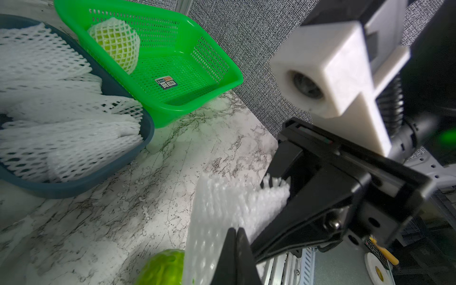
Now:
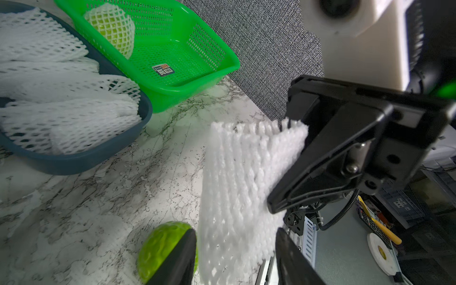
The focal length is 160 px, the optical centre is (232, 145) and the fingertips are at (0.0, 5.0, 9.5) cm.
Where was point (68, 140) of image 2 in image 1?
[65, 164]
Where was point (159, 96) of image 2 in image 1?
[162, 114]
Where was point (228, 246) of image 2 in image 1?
out of view
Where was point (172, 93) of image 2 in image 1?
[175, 113]
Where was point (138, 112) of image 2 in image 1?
[139, 132]
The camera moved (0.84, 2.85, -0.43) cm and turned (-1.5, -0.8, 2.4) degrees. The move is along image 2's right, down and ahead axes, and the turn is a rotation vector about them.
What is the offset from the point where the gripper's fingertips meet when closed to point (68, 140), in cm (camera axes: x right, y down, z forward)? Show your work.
In image 1: (65, 164)
Lens distortion: small
With the camera's turn undone = (65, 164) rotated by (1.5, 0.8, -2.4) degrees = (71, 166)
Shift in y = 166 - 140 = 26 px
Pixels from centre = 166 - 145 = 21 px
Depth = (focal length × move down - pixels from centre × move ahead) / shift = (160 × 2.85 - 21 × (-0.43)) / 26 = (456 - (-9.03)) / 26 = 465.03 / 26 = 17.9 cm
Right of the camera ≈ -18.6 cm
Down from the camera ≈ -0.5 cm
From the fingertips = (right, down, depth) - fingertips = (-18.6, -0.5, 17.9) - (0.0, 5.0, 9.5) = (-18.6, -5.5, 8.4) cm
Between the fingers? no
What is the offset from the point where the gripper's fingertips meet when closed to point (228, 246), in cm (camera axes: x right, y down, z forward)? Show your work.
In image 1: out of view, so can't triangulate
Estimated depth ≈ 9.4 cm
Right of the camera ≈ -0.3 cm
Down from the camera ≈ 5.6 cm
From the fingertips = (right, down, depth) - fingertips = (-0.3, 5.6, 9.4) - (0.0, 5.0, 9.5) = (-0.3, 0.6, -0.1) cm
Between the fingers? yes
